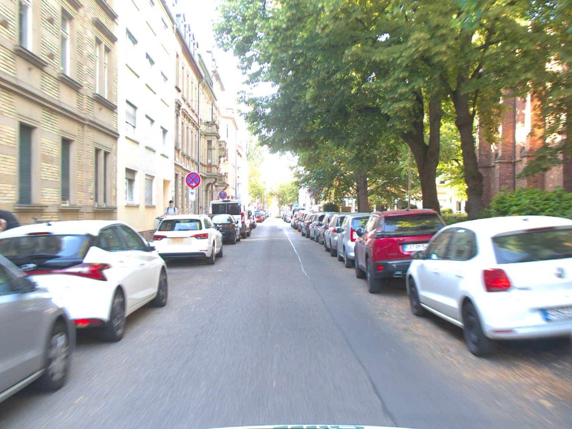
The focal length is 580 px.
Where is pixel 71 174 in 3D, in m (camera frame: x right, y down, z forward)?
(-6.68, -1.17, 17.99)

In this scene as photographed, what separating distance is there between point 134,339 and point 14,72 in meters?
9.24

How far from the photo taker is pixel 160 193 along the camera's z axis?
30.6 metres

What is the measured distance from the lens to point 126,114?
23.7 metres

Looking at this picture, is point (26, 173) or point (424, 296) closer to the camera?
point (424, 296)

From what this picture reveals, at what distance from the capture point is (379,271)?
10947 millimetres

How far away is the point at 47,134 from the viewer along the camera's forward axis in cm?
1573

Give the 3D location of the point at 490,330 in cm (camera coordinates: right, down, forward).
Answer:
(221, 120, 623)

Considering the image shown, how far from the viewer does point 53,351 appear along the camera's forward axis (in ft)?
16.3

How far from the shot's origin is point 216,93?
61339mm

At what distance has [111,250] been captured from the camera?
7.23 m

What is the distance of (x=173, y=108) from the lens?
3430 cm

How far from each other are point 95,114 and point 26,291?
16049 mm

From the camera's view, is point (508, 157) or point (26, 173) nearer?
point (26, 173)

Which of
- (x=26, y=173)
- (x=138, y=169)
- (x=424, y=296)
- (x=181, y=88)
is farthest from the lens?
(x=181, y=88)

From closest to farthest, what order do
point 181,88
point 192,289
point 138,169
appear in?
point 192,289 < point 138,169 < point 181,88

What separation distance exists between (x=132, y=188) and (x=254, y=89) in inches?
364

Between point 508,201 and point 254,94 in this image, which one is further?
point 254,94

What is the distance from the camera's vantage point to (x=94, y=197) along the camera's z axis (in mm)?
19483

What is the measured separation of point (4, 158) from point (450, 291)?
10584 millimetres

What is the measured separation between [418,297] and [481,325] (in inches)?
105

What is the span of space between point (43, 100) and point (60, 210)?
305 centimetres

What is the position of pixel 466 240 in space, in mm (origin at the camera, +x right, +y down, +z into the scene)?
(2166, 302, 6929)
